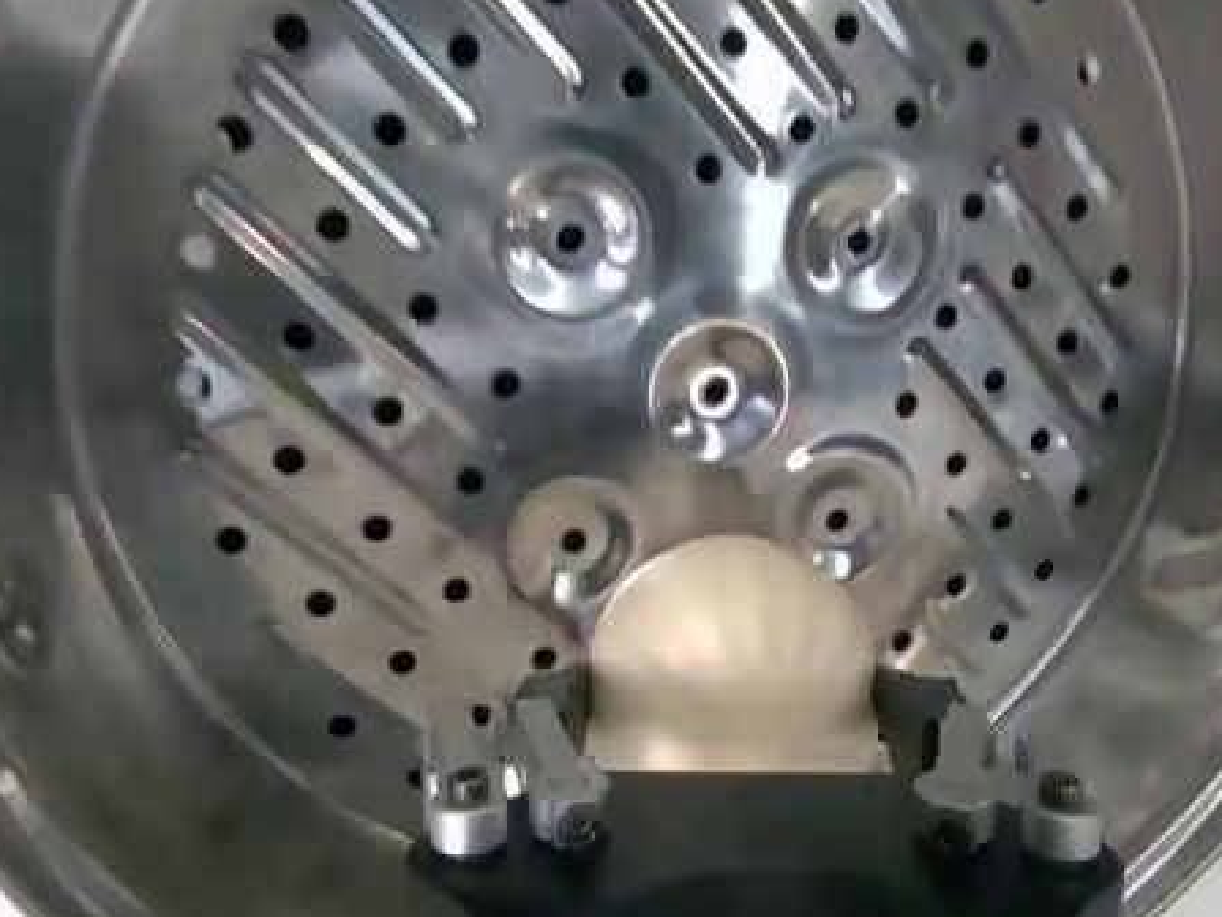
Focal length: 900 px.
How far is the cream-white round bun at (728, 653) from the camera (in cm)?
23.1
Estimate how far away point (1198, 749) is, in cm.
21.8
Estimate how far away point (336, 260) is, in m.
0.187
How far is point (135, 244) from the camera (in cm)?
17.0
